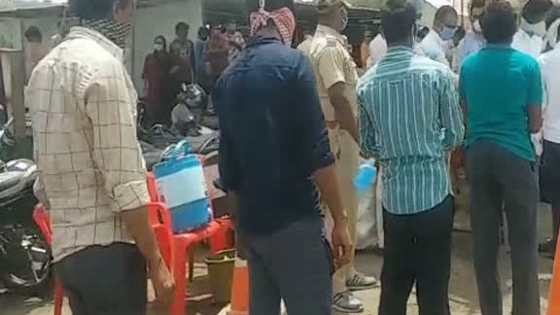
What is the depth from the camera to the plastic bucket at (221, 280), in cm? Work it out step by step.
Edge pixels: (220, 251), (219, 305)
Real size across the line of sight ≈ 36.2 cm
Apparent size = sqrt((220 - 219)^2 + (305 - 251)^2) = 54 px
Focal length ≈ 760 px
Depth = focal length * real size / apparent size = 760 * 36.2 / 54 = 509.5 cm
